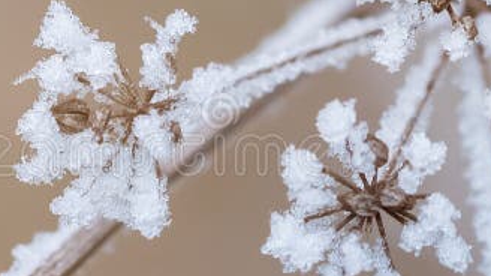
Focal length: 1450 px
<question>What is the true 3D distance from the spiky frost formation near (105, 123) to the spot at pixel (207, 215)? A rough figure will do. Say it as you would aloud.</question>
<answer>twenty-five millimetres</answer>
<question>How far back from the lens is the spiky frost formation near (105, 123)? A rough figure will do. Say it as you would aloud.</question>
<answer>seventy-three millimetres</answer>
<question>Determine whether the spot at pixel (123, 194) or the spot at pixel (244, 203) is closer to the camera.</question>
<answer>the spot at pixel (123, 194)</answer>
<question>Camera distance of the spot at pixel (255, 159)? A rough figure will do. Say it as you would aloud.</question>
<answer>ninety-four millimetres</answer>
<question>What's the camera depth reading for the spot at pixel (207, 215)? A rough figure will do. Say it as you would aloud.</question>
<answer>ninety-seven millimetres</answer>
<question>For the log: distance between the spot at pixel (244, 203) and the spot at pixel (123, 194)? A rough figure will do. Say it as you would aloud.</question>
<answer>twenty-three millimetres</answer>
